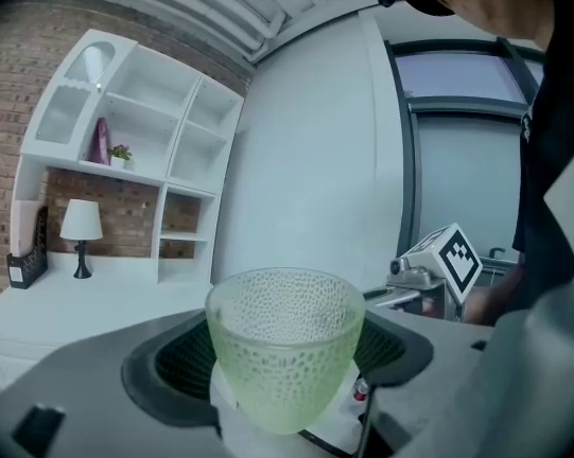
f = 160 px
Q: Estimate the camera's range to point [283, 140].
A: That's 87.8 centimeters.
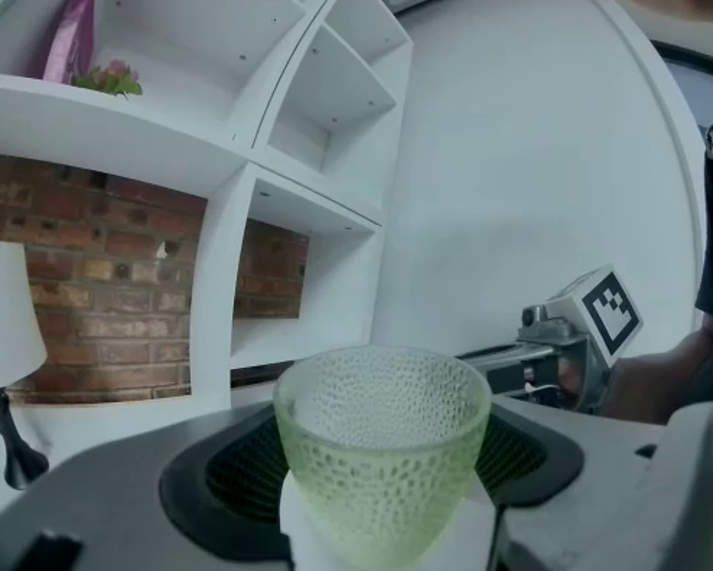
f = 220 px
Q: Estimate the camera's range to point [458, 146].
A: That's 56.7 centimeters.
